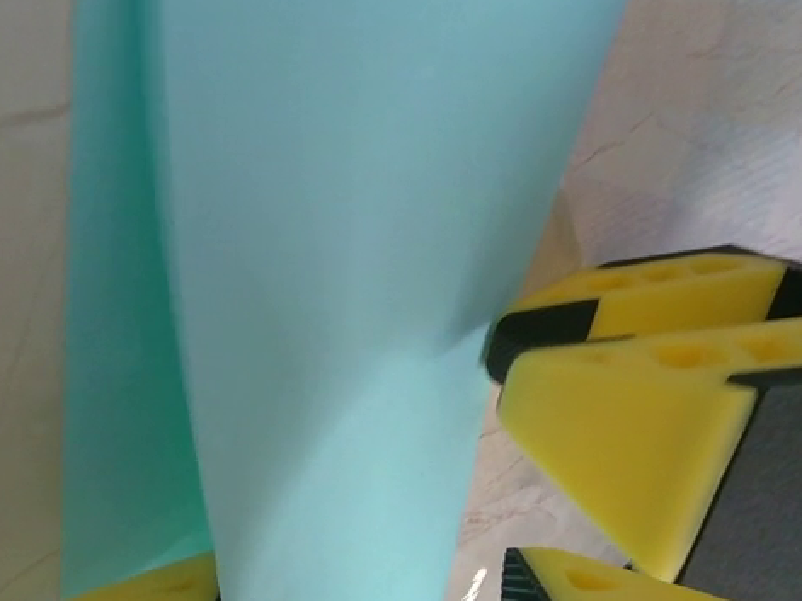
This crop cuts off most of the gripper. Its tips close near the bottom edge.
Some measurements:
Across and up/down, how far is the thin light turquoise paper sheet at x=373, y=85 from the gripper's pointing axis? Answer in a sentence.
To line the gripper up with the thin light turquoise paper sheet at x=373, y=85 in its own frame, it should move 0.001 meters left and 0.062 meters up.
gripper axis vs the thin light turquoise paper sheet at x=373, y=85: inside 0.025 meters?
no
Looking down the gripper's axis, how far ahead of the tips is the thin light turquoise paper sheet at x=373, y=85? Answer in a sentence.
The forward offset of the thin light turquoise paper sheet at x=373, y=85 from the gripper's fingertips along the gripper's axis is 0.026 meters.
